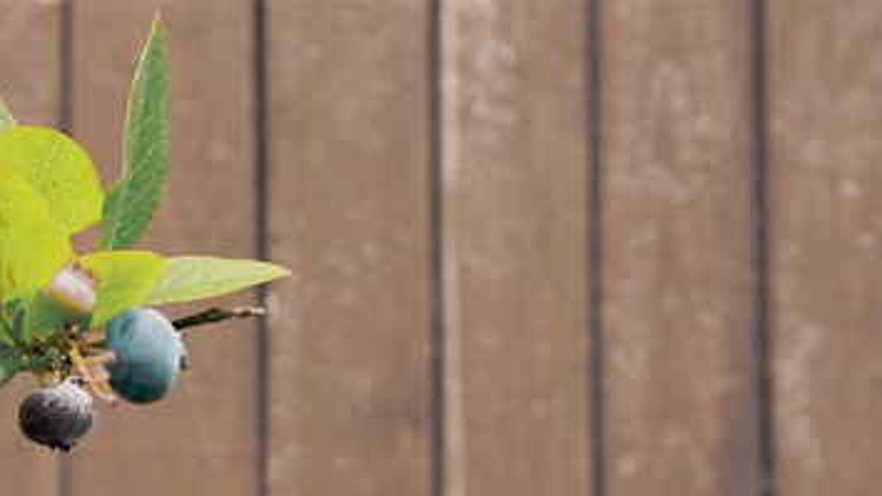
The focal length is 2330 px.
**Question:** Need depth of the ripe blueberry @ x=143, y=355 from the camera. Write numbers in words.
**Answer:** thirty-five centimetres

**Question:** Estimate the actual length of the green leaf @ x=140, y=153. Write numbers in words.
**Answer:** four centimetres

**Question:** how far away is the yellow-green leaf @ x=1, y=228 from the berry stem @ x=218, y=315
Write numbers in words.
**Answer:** four centimetres

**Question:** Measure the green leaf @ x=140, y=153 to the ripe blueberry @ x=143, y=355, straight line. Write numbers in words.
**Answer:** three centimetres

